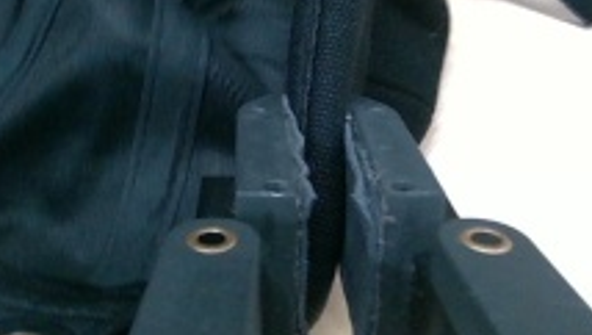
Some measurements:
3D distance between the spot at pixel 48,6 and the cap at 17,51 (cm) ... 1.4
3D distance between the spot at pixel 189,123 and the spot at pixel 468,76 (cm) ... 7.3
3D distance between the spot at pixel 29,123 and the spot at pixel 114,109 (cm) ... 2.0
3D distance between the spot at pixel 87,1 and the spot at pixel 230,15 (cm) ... 3.9
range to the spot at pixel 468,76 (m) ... 0.156
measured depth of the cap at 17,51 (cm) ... 14.6
